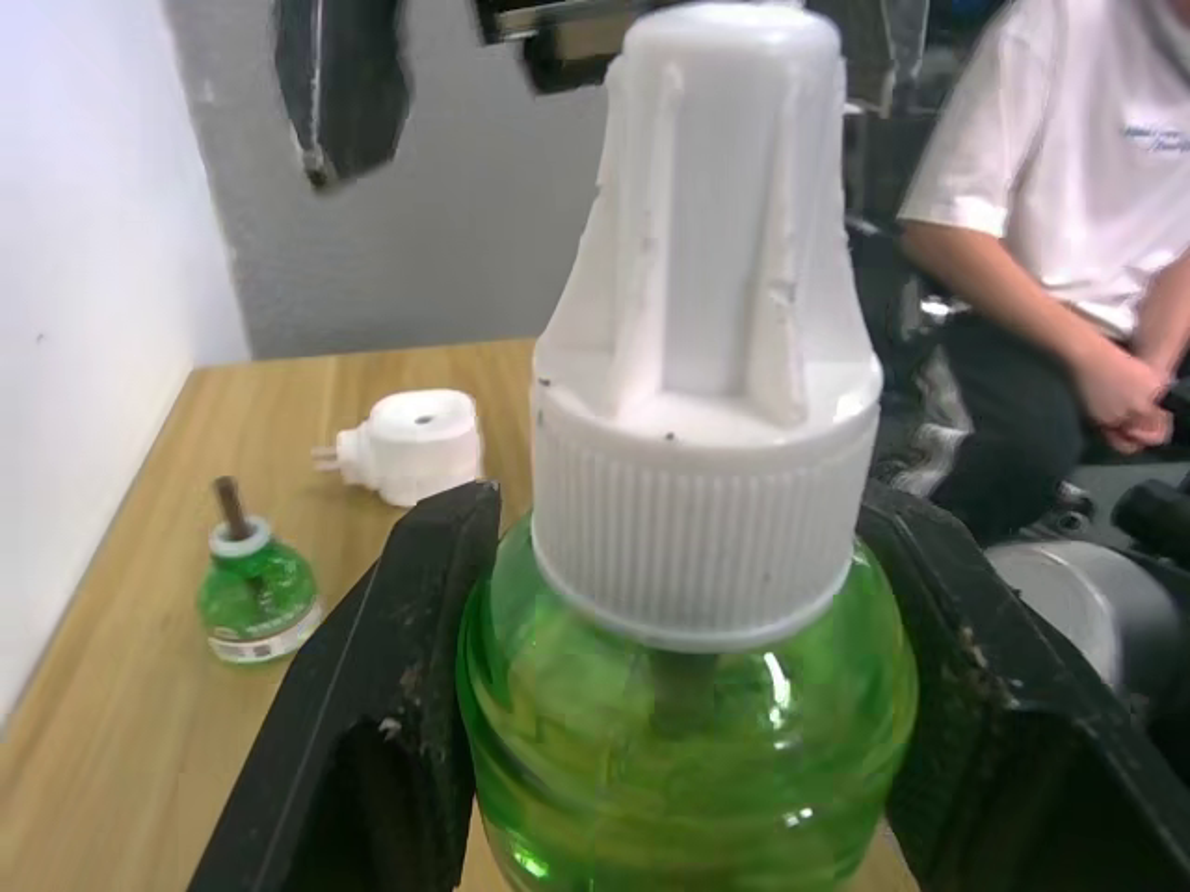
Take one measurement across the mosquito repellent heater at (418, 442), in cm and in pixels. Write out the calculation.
Real span ≈ 7.5 cm
Edge pixels: (341, 475), (476, 419)
Span in the image = √((476 - 341)² + (475 - 419)²) = 146 px
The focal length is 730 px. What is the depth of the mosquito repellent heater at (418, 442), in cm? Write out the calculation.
Distance = focal length × real span / span in the image = 730 × 7.5 / 146 = 37.5 cm
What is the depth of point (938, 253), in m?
0.89
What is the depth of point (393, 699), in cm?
5.7
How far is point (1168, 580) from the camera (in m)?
0.31
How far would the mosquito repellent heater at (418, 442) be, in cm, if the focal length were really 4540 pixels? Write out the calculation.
Distance = focal length × real span / span in the image = 4540 × 7.5 / 146 = 233.2 cm
